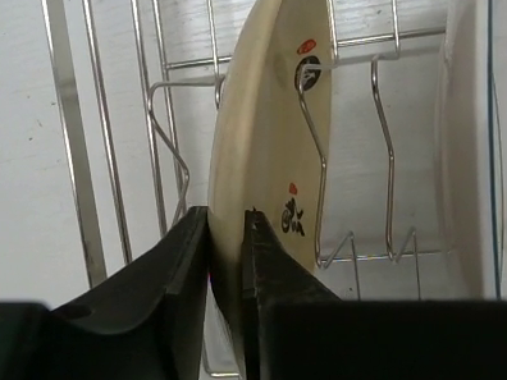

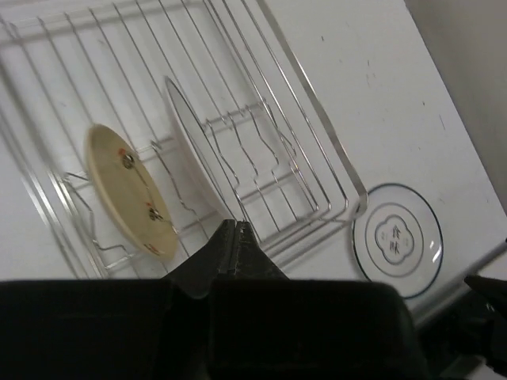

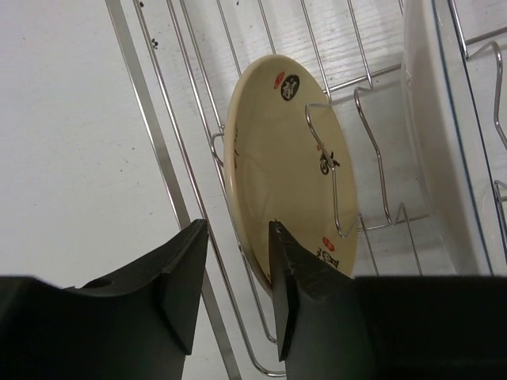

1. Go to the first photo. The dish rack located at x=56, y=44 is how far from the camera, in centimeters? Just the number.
28.8
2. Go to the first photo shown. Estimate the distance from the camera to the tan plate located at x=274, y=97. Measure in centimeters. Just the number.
17.2
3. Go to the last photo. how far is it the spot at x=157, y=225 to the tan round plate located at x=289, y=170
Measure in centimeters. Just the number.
18.2
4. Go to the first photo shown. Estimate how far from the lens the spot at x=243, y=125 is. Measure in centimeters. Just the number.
14.1
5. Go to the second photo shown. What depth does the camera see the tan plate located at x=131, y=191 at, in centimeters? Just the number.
31.6
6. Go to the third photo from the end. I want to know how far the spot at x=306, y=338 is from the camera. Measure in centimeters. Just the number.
3.3
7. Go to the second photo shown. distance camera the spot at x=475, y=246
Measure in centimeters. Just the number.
55.6
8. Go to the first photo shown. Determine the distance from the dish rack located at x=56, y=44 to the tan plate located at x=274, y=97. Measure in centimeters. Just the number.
17.8
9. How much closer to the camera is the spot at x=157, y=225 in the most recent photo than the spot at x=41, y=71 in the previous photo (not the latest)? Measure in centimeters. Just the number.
6.9
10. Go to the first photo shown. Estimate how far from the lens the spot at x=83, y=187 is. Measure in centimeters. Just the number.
30.2
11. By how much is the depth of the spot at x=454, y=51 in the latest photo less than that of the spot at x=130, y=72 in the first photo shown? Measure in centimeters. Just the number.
6.2
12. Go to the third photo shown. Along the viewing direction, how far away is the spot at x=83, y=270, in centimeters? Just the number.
34.3
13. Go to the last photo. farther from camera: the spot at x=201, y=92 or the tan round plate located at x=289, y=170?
spot at x=201, y=92
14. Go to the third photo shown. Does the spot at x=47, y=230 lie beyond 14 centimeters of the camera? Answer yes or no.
yes
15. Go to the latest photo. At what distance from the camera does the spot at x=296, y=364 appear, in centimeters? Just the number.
7.2
